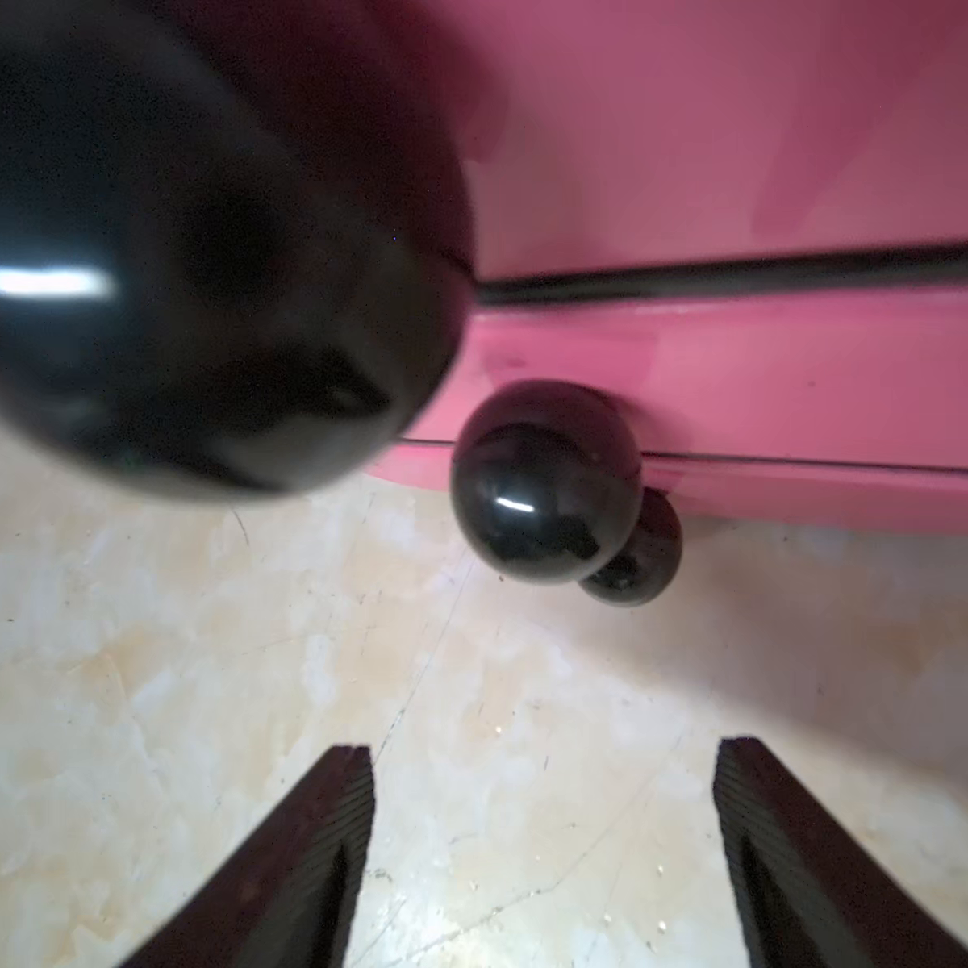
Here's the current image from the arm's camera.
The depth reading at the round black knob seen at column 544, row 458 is 8.4cm.
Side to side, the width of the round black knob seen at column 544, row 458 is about 3.1cm.
